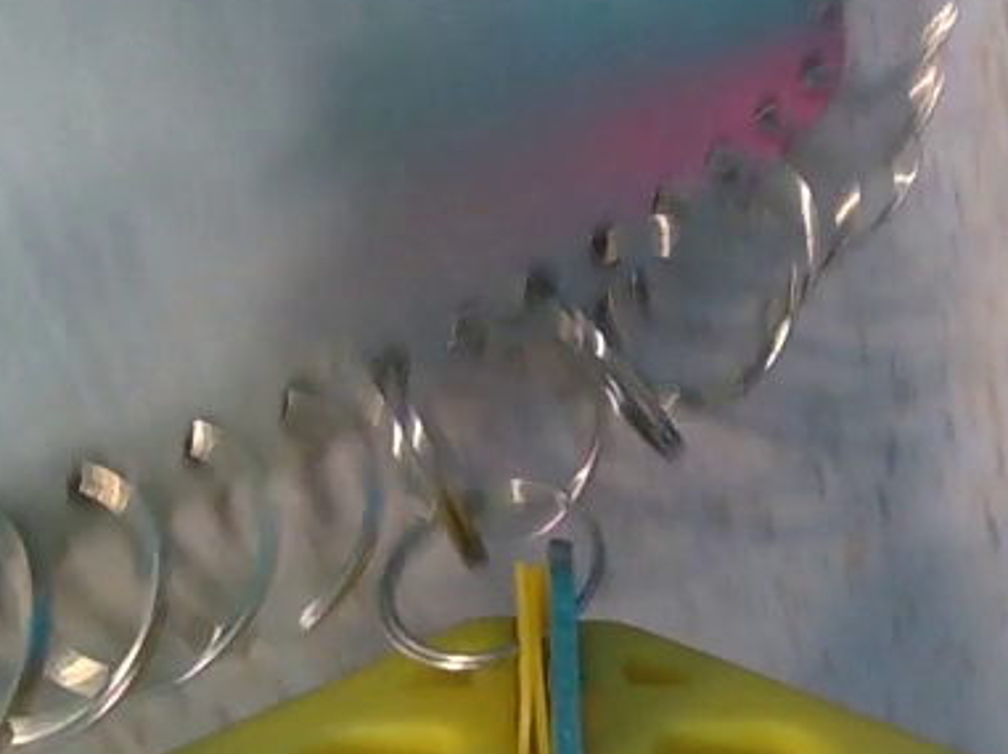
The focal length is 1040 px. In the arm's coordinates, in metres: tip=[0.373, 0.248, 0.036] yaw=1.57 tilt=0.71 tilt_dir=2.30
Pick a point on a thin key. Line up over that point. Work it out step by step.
Thin key: pixel (559, 702)
Where the gripper would land: (436, 607)
Gap right in the image ≈ -0.012 m, ignoring height (the point only appears right of the landing spot because of the viewpoint)
Gap up in the image ≈ 0.006 m, ignoring height (the point only appears below the landing spot because of the viewpoint)
Image right, in the arm's axes = (cos(yaw), sin(yaw)) = (cos(1.57), sin(1.57)) = (0.001, 1.000)
Image up, in the arm's axes = (-sin(yaw), cos(yaw)) = (-1.000, 0.001)
Move = gap right · image right + gap up · image up = -0.012 · (0.001, 1.000) + 0.006 · (-1.000, 0.001) = (-0.006, -0.012) m
Target = tip + move = (0.373, 0.248) + (-0.006, -0.012) = (0.367, 0.236) m
Length of the move = √((-0.006)² + (-0.012)²) = 0.013 m
Already lined up (within 0.02 m)? 0.013 < 0.02, so yes
